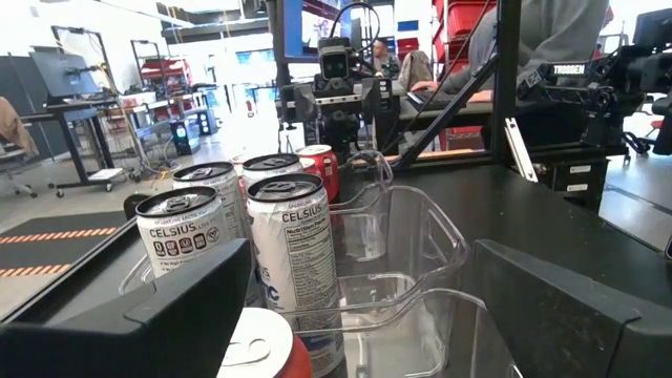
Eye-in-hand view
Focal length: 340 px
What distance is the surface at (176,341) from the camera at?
It's 0.065 meters away.

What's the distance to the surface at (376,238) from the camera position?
It's about 0.471 meters away.

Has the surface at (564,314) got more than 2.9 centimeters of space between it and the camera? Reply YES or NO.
YES

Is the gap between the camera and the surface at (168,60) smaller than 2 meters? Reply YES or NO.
NO

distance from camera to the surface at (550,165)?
0.859 meters or so.

